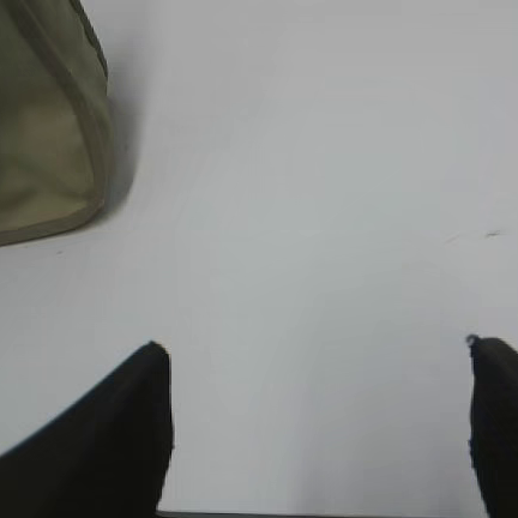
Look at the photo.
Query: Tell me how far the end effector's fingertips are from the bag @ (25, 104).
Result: 32.7 centimetres
